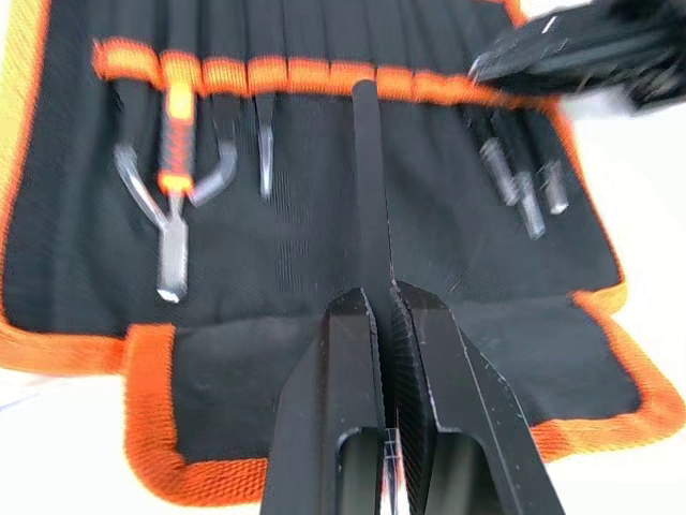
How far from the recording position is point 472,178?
170 millimetres

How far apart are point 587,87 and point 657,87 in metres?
0.028

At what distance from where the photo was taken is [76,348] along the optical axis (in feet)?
0.364

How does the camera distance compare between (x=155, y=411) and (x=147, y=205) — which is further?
(x=147, y=205)

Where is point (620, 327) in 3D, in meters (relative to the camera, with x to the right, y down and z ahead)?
(0.095, 0.024, 0.144)

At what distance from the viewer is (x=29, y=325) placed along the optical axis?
11.1 cm

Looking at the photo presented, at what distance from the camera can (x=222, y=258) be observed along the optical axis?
0.131 m

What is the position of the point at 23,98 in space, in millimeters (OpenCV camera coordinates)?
(-100, -50, 131)

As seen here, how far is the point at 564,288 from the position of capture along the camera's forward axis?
15.8 centimetres

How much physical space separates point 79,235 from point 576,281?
6.69 inches

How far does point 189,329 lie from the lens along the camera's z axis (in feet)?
0.388

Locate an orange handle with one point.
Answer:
[177,119]

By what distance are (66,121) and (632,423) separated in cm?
19.0

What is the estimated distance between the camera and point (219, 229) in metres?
0.135

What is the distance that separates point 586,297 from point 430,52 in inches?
4.83

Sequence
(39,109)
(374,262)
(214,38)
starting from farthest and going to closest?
(214,38) > (39,109) > (374,262)

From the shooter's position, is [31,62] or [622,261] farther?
[622,261]

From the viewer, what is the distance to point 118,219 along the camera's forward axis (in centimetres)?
12.6
